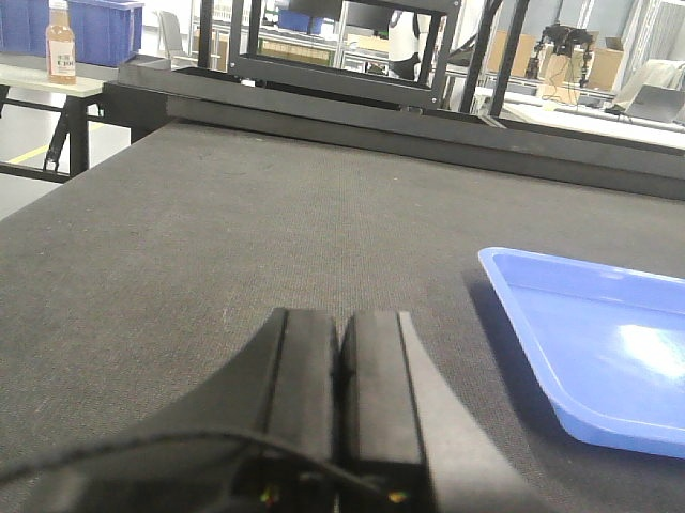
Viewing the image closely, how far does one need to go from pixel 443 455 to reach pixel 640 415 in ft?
1.21

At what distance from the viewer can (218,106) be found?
0.97 meters

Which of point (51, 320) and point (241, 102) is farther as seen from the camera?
point (241, 102)

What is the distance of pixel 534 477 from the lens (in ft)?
0.99

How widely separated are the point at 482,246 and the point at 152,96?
720 mm

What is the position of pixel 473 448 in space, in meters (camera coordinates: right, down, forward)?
(0.020, 0.030, 0.074)

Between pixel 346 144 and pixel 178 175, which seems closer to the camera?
pixel 178 175

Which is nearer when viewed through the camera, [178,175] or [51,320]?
[51,320]

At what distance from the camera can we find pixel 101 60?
4.703 ft

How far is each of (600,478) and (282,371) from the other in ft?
0.97

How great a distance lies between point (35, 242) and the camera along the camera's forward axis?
47.1cm

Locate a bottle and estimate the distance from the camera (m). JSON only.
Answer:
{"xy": [60, 44], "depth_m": 1.160}

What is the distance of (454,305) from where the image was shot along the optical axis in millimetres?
484

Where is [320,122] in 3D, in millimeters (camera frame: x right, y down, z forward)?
(-18, -206, 979)

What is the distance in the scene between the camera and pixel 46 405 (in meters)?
0.29

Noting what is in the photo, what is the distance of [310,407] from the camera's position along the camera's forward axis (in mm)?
79

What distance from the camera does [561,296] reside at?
53.1cm
